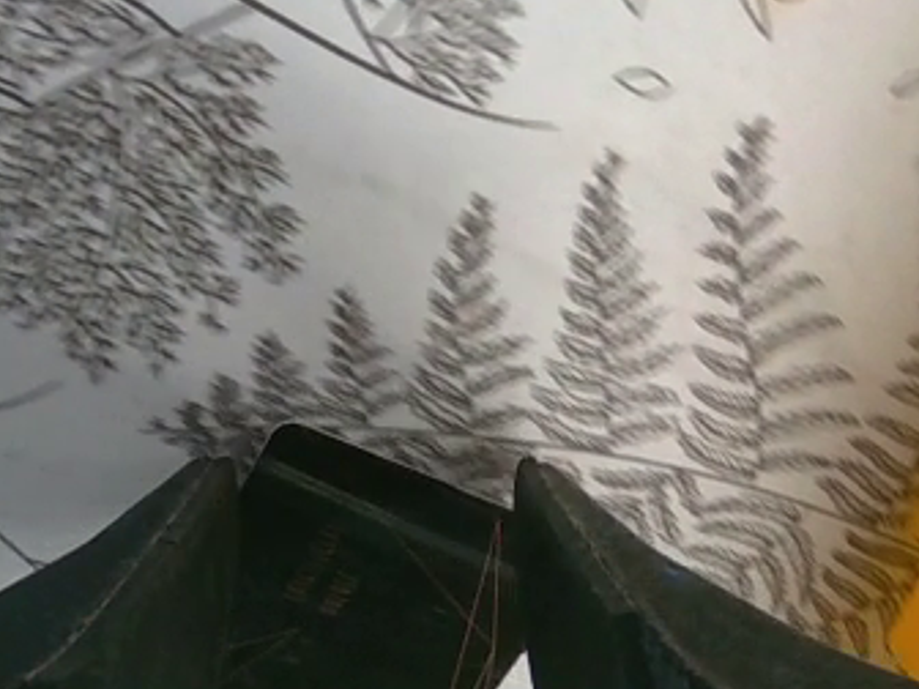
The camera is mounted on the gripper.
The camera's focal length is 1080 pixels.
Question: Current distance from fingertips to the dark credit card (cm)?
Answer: 2.3 centimetres

